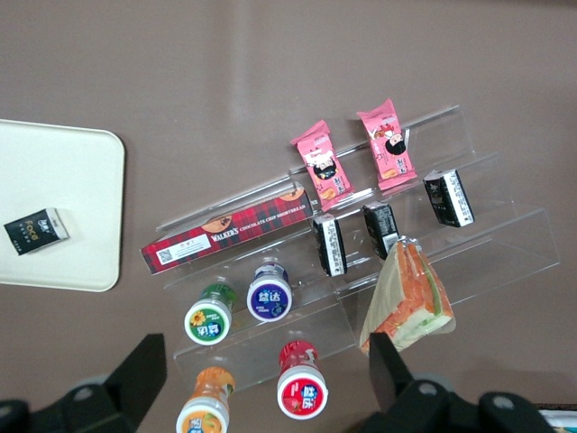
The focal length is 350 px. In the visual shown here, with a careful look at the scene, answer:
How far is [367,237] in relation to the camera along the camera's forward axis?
58.3cm

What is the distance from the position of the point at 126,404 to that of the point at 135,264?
20.44 inches

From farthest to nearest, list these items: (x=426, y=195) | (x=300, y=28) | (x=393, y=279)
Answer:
1. (x=426, y=195)
2. (x=300, y=28)
3. (x=393, y=279)

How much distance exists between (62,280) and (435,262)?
24.95 inches

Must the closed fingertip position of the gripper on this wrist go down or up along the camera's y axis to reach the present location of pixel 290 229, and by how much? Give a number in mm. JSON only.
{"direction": "up", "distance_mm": 33}

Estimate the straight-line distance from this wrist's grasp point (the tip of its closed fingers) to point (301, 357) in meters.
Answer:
0.28

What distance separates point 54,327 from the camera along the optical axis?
0.59 metres

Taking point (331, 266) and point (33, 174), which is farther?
point (33, 174)

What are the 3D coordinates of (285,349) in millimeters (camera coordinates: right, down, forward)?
(-9, 168, 438)

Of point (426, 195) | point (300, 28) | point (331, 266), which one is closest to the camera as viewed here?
point (331, 266)

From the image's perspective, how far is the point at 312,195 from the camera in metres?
0.57

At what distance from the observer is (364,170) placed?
1.885 feet

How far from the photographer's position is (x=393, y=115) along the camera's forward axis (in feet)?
1.65

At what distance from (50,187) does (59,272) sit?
143mm

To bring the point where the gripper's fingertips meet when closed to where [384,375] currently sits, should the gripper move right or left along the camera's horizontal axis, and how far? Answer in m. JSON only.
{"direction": "right", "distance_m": 0.040}

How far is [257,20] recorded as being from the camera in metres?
0.54

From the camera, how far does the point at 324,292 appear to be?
57.9cm

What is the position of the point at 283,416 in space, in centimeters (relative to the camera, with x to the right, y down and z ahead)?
(-1.6, 36.0, 62.3)

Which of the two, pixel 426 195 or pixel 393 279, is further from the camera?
pixel 426 195

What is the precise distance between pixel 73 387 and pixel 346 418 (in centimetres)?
48.7

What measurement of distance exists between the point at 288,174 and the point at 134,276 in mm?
310

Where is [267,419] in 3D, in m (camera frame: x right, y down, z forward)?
(-0.045, 0.365, 0.622)

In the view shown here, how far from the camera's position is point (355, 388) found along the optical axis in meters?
0.62

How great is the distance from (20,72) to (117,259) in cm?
32.9

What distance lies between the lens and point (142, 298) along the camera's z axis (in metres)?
0.59

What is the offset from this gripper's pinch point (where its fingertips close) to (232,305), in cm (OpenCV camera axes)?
(-7.3, 6.8, 32.2)
